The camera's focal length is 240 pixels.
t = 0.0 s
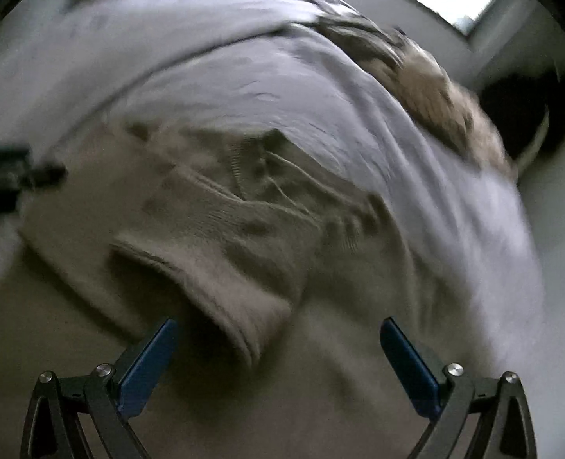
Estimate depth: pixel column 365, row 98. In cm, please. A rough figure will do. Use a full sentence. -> From the lens, pixel column 365, row 98 is about 29 centimeters away.
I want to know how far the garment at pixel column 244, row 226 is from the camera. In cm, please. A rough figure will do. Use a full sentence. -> Seen from the camera, the garment at pixel column 244, row 226 lies at a depth of 16 centimeters.
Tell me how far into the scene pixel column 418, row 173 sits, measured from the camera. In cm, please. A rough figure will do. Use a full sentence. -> The distance from the camera to pixel column 418, row 173 is 25 centimeters.
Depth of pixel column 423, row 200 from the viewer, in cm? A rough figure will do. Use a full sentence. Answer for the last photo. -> The estimated depth of pixel column 423, row 200 from the camera is 23 centimeters.
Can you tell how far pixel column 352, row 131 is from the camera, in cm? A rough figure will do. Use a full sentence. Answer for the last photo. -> Pixel column 352, row 131 has a depth from the camera of 26 centimeters.
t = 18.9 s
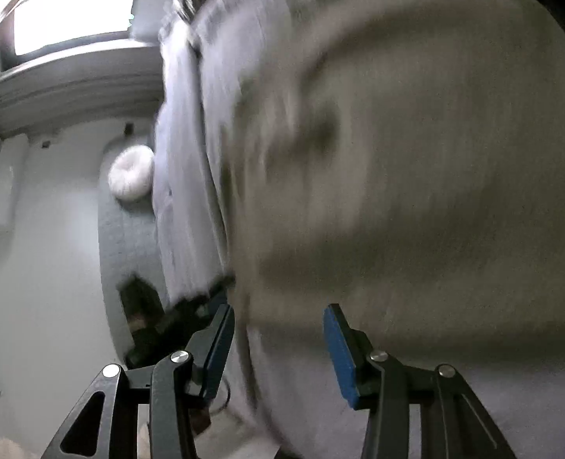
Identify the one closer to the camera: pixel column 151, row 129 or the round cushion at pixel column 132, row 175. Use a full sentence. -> Measured from the camera, the closer of pixel column 151, row 129 and the round cushion at pixel column 132, row 175 is the round cushion at pixel column 132, row 175.
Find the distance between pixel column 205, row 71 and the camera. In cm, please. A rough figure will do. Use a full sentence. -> In this image, the depth of pixel column 205, row 71 is roughly 46 centimeters.
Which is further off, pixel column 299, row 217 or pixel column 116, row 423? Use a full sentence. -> Out of pixel column 299, row 217 and pixel column 116, row 423, the one further from the camera is pixel column 299, row 217.
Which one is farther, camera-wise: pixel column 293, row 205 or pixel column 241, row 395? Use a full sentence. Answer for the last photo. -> Checking pixel column 293, row 205 against pixel column 241, row 395, the farther from the camera turns out to be pixel column 241, row 395.
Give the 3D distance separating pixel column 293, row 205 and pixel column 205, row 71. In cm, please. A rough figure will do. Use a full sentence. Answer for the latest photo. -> Pixel column 293, row 205 and pixel column 205, row 71 are 48 centimeters apart.
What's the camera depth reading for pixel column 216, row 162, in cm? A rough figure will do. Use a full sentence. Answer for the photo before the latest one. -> Along the camera's viewing axis, pixel column 216, row 162 is 19 centimeters out.
